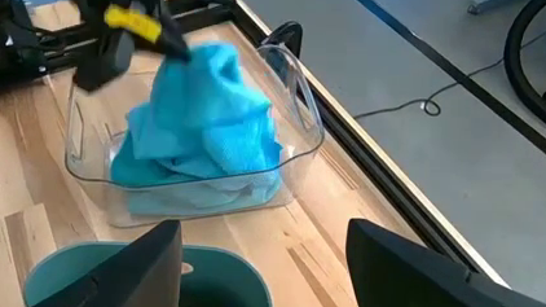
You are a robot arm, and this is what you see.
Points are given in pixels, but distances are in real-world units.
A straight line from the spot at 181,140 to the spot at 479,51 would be 208.1 cm long.
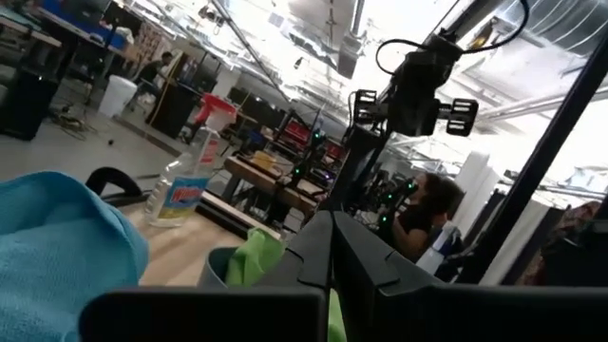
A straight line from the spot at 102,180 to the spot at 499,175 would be 501.4 cm long.
